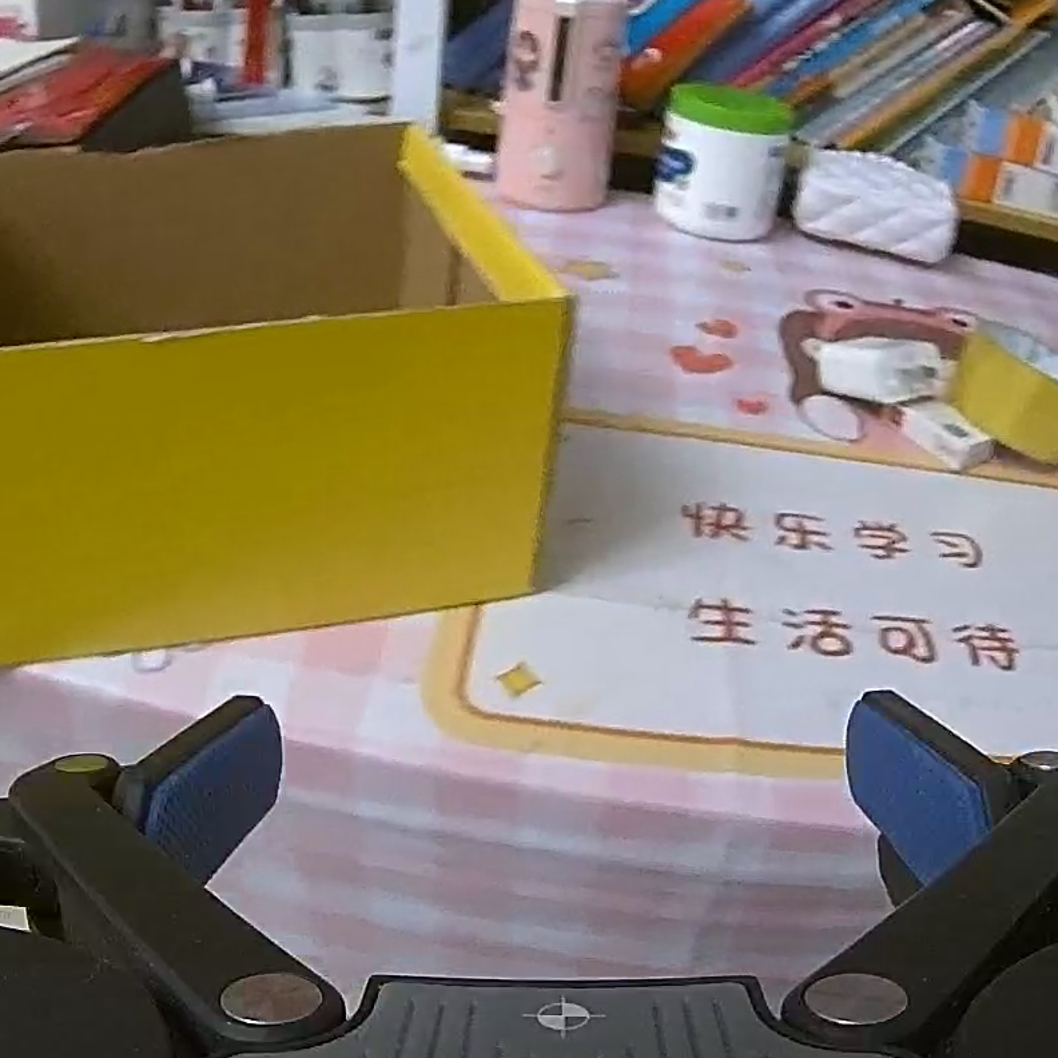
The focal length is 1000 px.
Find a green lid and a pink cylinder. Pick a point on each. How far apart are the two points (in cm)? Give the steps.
Green lid: at (731, 111), depth ≈ 66.4 cm
Pink cylinder: at (559, 95), depth ≈ 67.5 cm
Gap in the image plane ≈ 12.2 cm
Depth gap = 67.5 - 66.4 = 1.1 cm
Distance = sqrt(gap in the image plane^2 + depth gap^2) = sqrt(12.2^2 + 1.1^2) = 12.2 cm
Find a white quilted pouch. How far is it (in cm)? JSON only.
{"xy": [874, 201], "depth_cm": 70.8}
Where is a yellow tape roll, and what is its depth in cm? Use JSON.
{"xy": [1023, 382], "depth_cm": 46.8}
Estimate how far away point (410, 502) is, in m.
0.320
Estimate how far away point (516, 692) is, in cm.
32.5
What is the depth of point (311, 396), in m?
0.284
